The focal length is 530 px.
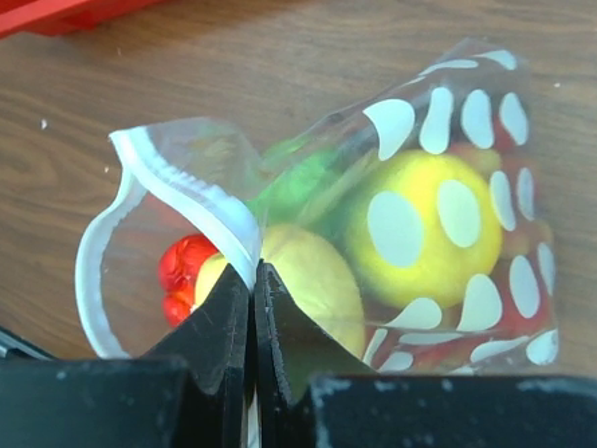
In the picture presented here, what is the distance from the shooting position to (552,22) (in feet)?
1.07

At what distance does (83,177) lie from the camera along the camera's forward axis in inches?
18.57

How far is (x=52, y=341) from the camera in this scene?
503mm

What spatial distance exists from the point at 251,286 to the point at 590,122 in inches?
11.12

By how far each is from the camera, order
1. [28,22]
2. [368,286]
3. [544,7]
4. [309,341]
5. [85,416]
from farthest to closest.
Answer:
[28,22], [544,7], [368,286], [309,341], [85,416]

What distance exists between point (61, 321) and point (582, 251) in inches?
17.38

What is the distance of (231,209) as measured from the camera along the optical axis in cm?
14.9

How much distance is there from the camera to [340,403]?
33 millimetres

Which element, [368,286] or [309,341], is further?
[368,286]

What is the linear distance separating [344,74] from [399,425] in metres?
0.36

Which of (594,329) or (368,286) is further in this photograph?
(594,329)

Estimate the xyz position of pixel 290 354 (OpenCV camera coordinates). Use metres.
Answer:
(-0.001, 0.021, 0.084)

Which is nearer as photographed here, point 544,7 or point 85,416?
point 85,416

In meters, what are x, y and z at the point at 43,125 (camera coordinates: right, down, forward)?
(-0.245, -0.095, 0.485)

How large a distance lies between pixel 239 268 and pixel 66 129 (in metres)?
0.41

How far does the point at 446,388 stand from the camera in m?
0.03

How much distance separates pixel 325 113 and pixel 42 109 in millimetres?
285

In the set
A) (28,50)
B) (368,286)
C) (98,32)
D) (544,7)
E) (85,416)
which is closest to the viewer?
(85,416)

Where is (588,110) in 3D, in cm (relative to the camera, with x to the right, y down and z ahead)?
(17.2, -6.8, 32.4)

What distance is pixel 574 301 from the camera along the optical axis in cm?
33.6

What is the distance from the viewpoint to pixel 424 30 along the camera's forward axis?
1.161ft

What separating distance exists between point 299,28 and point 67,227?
0.28 meters

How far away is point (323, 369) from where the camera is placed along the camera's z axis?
8.0 cm
